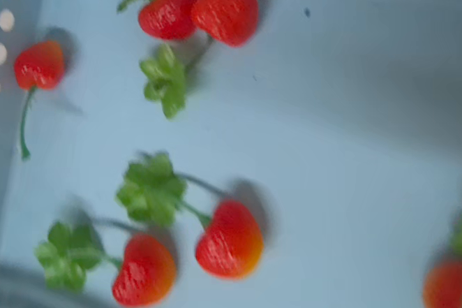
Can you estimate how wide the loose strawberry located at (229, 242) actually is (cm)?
A grasp on the loose strawberry located at (229, 242) requires a jaw opening of about 2.4 cm.
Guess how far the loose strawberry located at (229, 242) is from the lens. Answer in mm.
Measured from the camera, the loose strawberry located at (229, 242) is 177 mm away.
